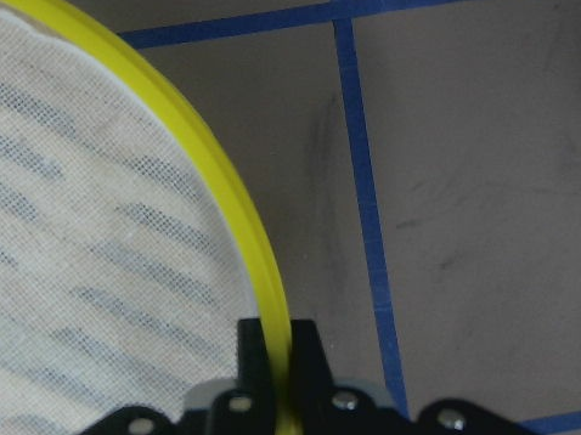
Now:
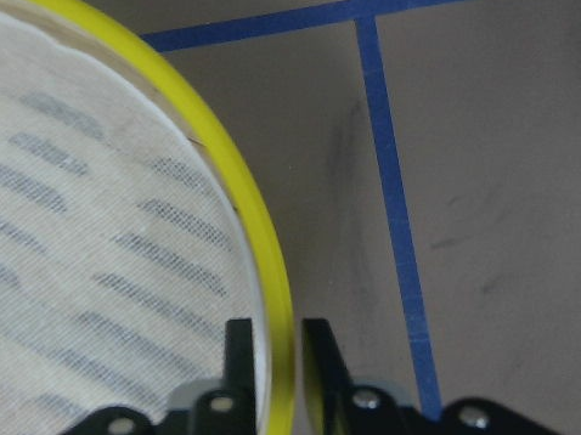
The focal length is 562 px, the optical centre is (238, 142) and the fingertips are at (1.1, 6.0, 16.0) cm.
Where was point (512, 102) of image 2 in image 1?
[472, 98]
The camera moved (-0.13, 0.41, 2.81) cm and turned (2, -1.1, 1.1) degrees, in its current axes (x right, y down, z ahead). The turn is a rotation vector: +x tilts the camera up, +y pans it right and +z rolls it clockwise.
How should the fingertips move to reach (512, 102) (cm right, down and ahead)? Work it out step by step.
Same point in image 1: (472, 98)
Lens distortion: small
Corrected for the turn = (472, 98) rotated by (-2, 1.1, -1.1) degrees = (484, 113)
Shift in x = 484 − 512 = -28 px
Pixels from centre = 484 − 238 = 246 px
Depth = (focal length × move right − pixels from centre × move ahead) / shift = (562 × (-0.13) − 246 × 2.81) / (-28) = (-73.06 − 691.26) / (-28) = -764.32 / (-28) = 27.3 cm
Right of the camera = (x − centre x) × depth / focal length = (512 − 238) × 27.3 / 562 = 13.3 cm
Down from the camera = (y − centre y) × depth / focal length = (102 − 142) × 27.3 / 562 = -1.9 cm
From the fingertips = (right, down, depth) − fingertips = (13.3, -1.9, 27.3) − (1.1, 6.0, 16.0) = (12.2, -7.9, 11.3) cm
If I closed now, would that point be between the fingertips? no
